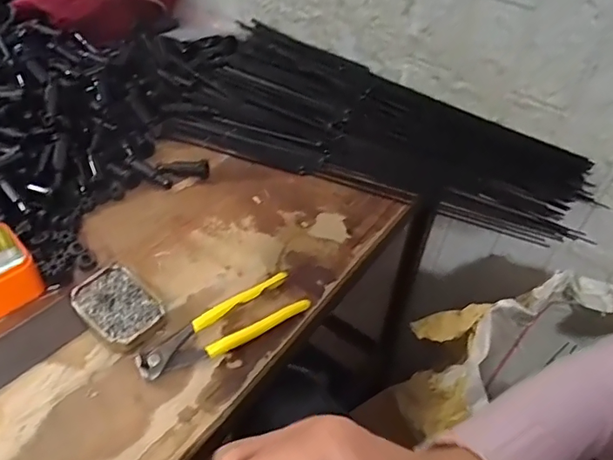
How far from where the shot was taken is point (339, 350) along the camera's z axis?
1.113 meters

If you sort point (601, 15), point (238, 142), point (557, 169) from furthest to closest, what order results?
point (238, 142) > point (557, 169) > point (601, 15)

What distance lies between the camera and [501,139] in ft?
2.032

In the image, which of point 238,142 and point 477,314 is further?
point 238,142

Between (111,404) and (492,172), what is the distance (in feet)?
1.638

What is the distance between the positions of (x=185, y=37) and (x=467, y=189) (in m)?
0.504

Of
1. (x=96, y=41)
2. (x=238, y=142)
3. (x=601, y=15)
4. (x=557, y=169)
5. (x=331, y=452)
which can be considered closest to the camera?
(x=331, y=452)

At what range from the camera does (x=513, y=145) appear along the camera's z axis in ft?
2.024

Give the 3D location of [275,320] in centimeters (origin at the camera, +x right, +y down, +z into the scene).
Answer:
(-3.0, 8.8, 48.2)

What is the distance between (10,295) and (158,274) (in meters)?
0.135

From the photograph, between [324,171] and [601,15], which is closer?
[601,15]

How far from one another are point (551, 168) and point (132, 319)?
0.509 meters

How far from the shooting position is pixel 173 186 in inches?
24.02

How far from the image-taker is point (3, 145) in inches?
21.81

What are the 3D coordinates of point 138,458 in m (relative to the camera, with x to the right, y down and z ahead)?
(-0.134, 0.182, 0.391)

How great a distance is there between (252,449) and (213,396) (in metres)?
0.210

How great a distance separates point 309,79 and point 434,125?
0.186 meters

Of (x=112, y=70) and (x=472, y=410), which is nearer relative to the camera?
(x=472, y=410)

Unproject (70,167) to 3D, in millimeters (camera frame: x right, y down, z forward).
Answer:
(-284, -75, 593)

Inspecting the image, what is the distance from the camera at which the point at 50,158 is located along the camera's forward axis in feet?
1.883

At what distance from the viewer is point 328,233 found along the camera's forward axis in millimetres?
568

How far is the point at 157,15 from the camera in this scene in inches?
30.80

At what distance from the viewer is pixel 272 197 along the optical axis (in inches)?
23.93
